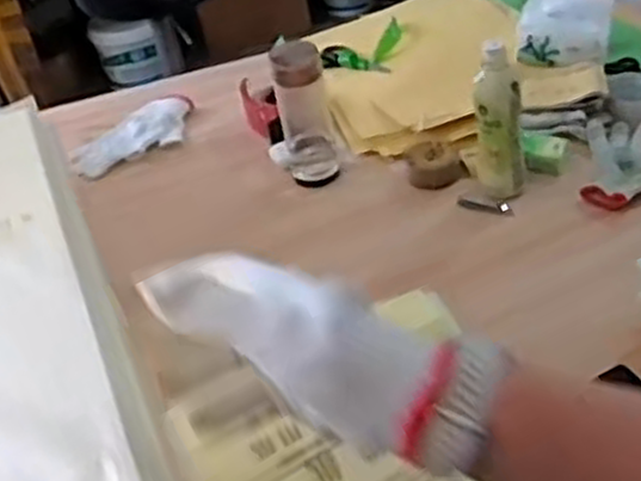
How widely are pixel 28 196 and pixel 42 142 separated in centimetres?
6.1

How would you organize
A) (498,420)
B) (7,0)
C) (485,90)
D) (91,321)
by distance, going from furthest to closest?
(7,0)
(485,90)
(91,321)
(498,420)

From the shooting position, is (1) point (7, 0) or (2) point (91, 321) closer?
(2) point (91, 321)

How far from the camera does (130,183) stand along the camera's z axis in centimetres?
130.8

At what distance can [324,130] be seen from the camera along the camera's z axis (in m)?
1.20

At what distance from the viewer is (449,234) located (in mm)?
1153

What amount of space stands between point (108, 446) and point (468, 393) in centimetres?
14.9

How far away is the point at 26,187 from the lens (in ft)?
1.82

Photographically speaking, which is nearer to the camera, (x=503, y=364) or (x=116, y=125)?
(x=503, y=364)

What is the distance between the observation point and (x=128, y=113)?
1381mm

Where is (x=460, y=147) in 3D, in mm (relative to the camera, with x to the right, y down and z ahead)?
(190, -126, 1199)

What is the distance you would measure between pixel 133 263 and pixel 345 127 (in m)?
0.35

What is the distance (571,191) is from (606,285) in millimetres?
215

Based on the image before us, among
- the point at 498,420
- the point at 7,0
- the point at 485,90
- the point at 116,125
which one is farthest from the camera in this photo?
the point at 7,0

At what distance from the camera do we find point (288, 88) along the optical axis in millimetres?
1158

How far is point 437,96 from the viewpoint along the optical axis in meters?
1.32

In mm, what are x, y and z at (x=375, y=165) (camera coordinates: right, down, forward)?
(75, -102, 1211)

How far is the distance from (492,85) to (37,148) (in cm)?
60.3

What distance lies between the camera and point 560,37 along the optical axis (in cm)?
127.0

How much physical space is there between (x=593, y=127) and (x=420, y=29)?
0.37 metres

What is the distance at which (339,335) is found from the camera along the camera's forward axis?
15.65 inches

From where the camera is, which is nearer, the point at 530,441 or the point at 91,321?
the point at 530,441

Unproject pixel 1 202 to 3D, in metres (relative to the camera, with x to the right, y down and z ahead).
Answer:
(-0.175, -0.025, 0.549)
